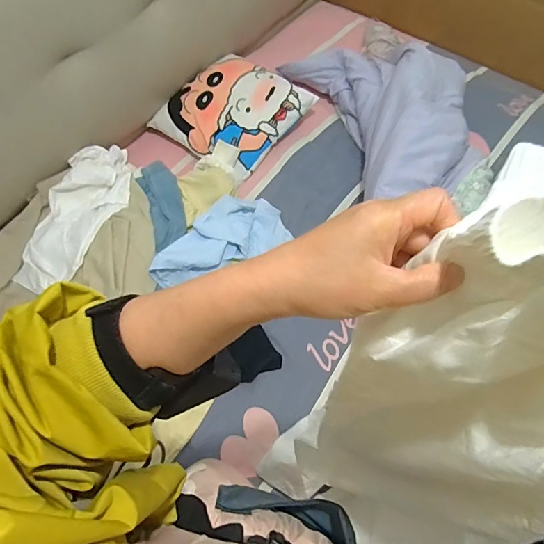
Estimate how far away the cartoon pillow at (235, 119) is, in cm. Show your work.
Edge pixels: (147, 127), (317, 96)
Actual size ≈ 54.2 cm
Apparent size = √((317 - 147)² + (127 - 96)²) = 173 px
Focal length ≈ 420 px
Depth = focal length × actual size / apparent size = 420 × 54.2 / 173 = 131.6 cm
